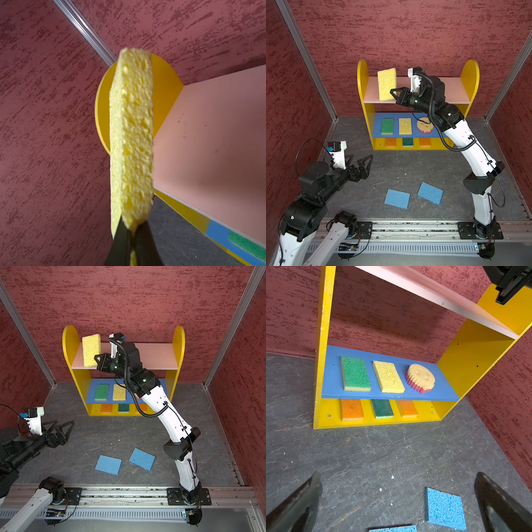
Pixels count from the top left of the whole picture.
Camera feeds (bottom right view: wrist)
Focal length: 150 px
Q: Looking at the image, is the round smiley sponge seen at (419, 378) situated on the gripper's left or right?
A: right
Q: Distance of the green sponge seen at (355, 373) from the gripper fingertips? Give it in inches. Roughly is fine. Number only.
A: 14
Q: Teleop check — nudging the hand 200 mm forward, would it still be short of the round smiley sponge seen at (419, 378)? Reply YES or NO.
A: YES.
